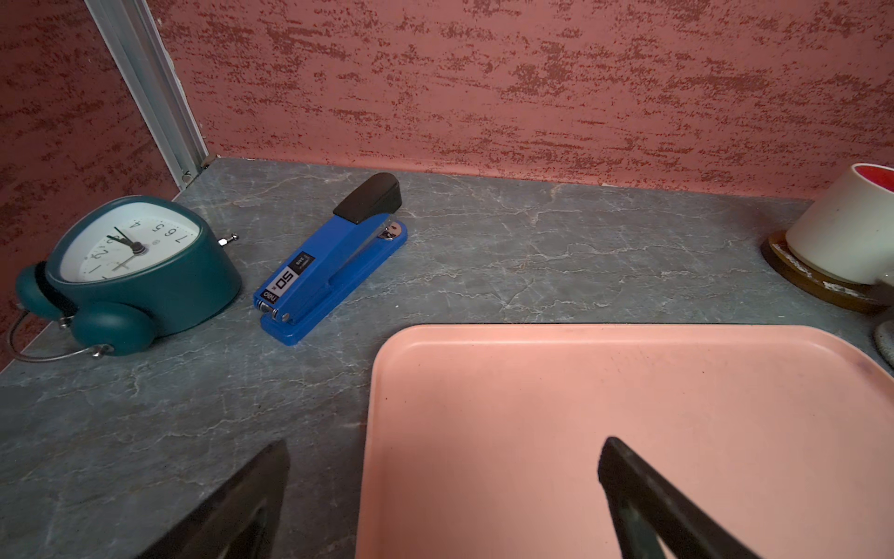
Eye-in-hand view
Q1. 5 inches wide hole, the blue stapler pass or not
A1. yes

Q2. distance the blue stapler @ (333, 270) and the teal alarm clock @ (131, 270)
Roughly is fine.
A2. roughly 5 inches

Q3. Report the depth value at the blue stapler. Roughly is fine.
A3. roughly 9 inches

